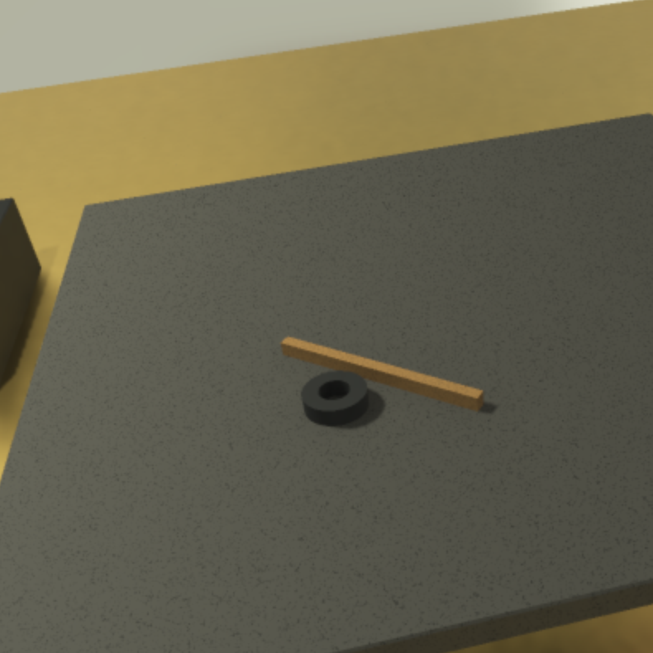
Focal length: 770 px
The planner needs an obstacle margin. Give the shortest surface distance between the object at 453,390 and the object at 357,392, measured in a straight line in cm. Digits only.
1.7

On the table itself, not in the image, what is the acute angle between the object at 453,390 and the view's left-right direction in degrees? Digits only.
35

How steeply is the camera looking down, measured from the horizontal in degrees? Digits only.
31

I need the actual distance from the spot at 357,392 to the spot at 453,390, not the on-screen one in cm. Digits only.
9.2

